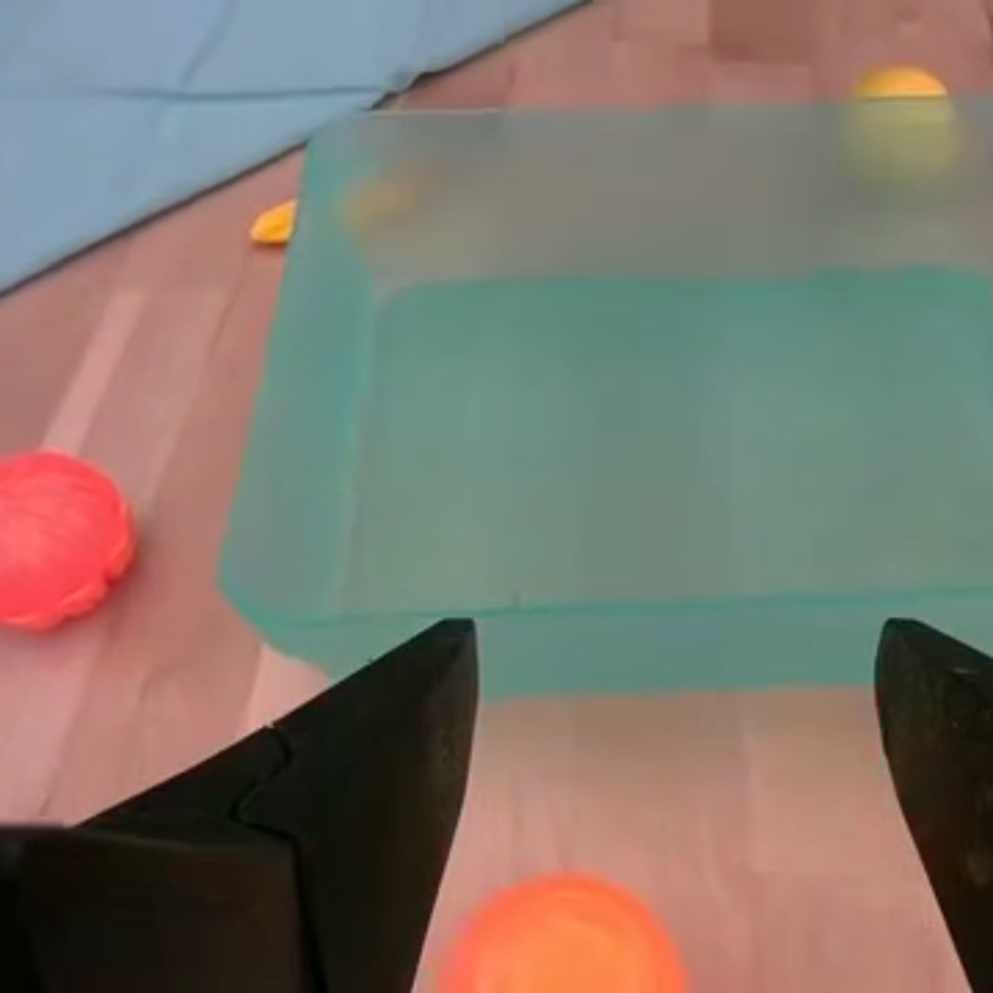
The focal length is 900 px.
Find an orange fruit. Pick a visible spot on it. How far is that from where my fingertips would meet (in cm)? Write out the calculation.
Where the fingertips would meet: at (683, 662), depth ≈ 11.0 cm
Orange fruit: at (561, 933), depth ≈ 18.4 cm
Forward = object depth - fingertip depth = 18.4 - 11.0 = 7.4 cm
Right of the fingertips ≈ -1.8 cm
Down from the fingertips ≈ 6.9 cm
Straight-line distance = sqrt(forward^2 + right^2 + down^2) = sqrt(7.4^2 + (-1.8)^2 + 6.9^2) = 10.3 cm
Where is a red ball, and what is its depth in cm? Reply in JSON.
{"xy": [31, 539], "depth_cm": 24.3}
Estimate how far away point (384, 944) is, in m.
0.076
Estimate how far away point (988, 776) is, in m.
0.080
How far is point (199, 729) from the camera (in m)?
0.246
